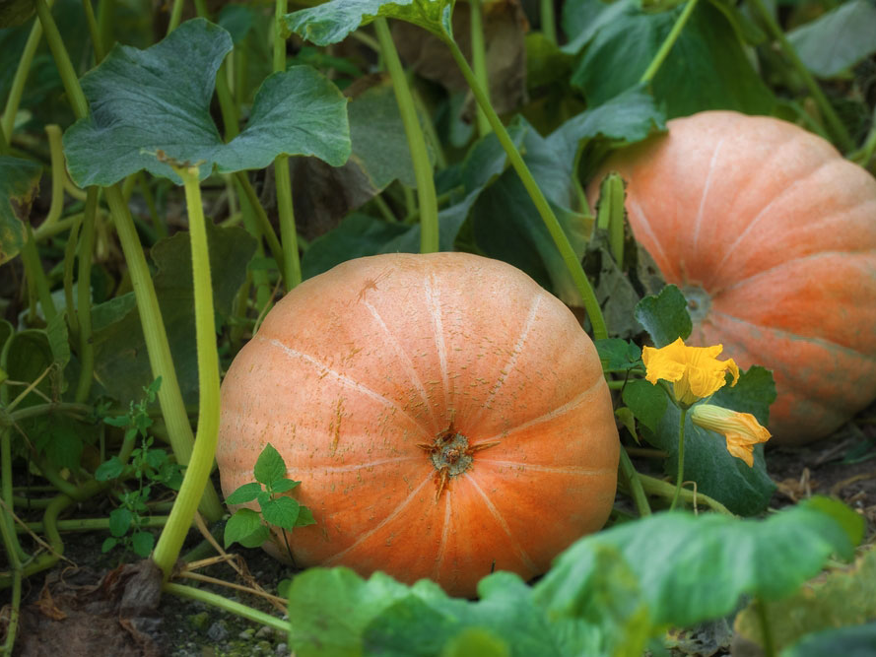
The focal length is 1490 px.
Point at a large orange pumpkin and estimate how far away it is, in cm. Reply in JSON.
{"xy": [427, 418], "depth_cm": 136.4}
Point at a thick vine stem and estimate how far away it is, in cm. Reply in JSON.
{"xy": [205, 383], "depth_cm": 128.4}
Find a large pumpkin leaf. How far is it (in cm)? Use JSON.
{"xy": [184, 119], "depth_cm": 142.7}
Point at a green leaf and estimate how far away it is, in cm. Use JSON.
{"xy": [687, 567], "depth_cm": 97.4}
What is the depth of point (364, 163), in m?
1.69
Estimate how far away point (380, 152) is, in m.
1.72
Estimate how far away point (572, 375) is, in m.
1.41
